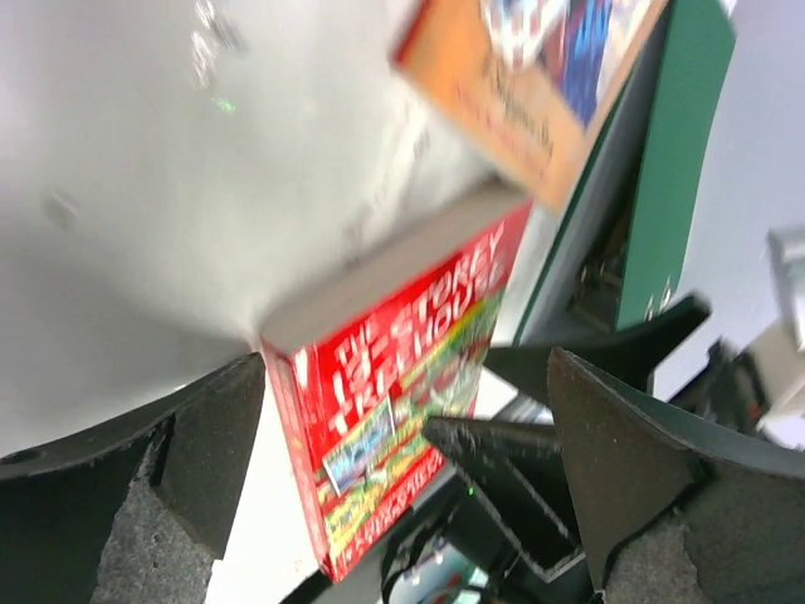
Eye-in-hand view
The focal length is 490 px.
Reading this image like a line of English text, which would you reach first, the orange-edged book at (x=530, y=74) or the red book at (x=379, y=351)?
the red book
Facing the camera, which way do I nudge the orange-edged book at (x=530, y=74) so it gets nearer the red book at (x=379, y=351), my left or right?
right
